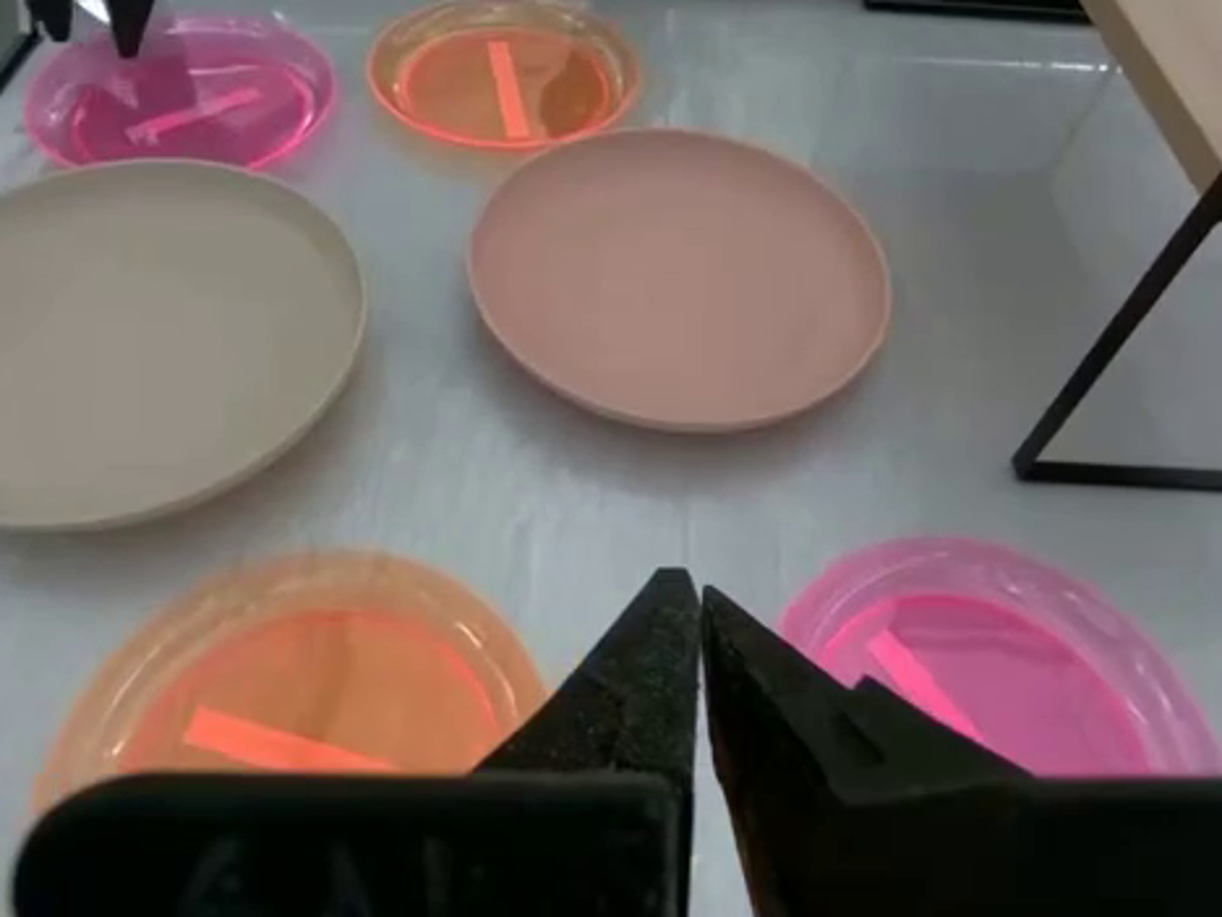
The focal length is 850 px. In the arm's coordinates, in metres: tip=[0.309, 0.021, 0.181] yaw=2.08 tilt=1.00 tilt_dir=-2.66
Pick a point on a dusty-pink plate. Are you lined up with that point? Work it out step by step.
Dusty-pink plate: at (682, 270)
Going straight down, the gripper lands at: (614, 877)
Error right in the picture: about 0.033 m
Error up in the picture: about 0.266 m
Picture right, in the arm's axes = (cos(yaw), sin(yaw)) = (cos(2.08), sin(2.08)) = (-0.487, 0.873)
Picture up, in the arm's axes = (-sin(yaw), cos(yaw)) = (-0.873, -0.487)
Move = error right * picture right + error up * picture up = 0.033 * (-0.487, 0.873) + 0.266 * (-0.873, -0.487) = (-0.248, -0.101) m
Target = tip + move = (0.309, 0.021) + (-0.248, -0.101) = (0.061, -0.080) m
Distance to move = sqrt((-0.248)^2 + (-0.101)^2) = 0.268 m
Lined up (within 0.02 m)? 0.268 >= 0.02, so no
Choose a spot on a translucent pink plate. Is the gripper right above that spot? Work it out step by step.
Translucent pink plate: at (943, 617)
Going straight down, the gripper lands at: (614, 877)
Error right in the picture: about 0.122 m
Error up in the picture: about 0.090 m
Picture right, in the arm's axes = (cos(yaw), sin(yaw)) = (cos(2.08), sin(2.08)) = (-0.487, 0.873)
Picture up, in the arm's axes = (-sin(yaw), cos(yaw)) = (-0.873, -0.487)
Move = error right * picture right + error up * picture up = 0.122 * (-0.487, 0.873) + 0.090 * (-0.873, -0.487) = (-0.138, 0.063) m
Target = tip + move = (0.309, 0.021) + (-0.138, 0.063) = (0.171, 0.084) m
Distance to move = sqrt((-0.138)^2 + 0.063^2) = 0.152 m
Lined up (within 0.02 m)? 0.152 >= 0.02, so no
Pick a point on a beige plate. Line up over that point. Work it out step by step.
Beige plate: at (103, 346)
Going straight down, the gripper lands at: (614, 877)
Error right in the picture: about -0.215 m
Error up in the picture: about 0.196 m
Picture right, in the arm's axes = (cos(yaw), sin(yaw)) = (cos(2.08), sin(2.08)) = (-0.487, 0.873)
Picture up, in the arm's axes = (-sin(yaw), cos(yaw)) = (-0.873, -0.487)
Move = error right * picture right + error up * picture up = -0.215 * (-0.487, 0.873) + 0.196 * (-0.873, -0.487) = (-0.066, -0.283) m
Target = tip + move = (0.309, 0.021) + (-0.066, -0.283) = (0.243, -0.262) m
Distance to move = sqrt((-0.066)^2 + (-0.283)^2) = 0.291 m
Lined up before the move (within 0.02 m)? 0.291 >= 0.02, so no
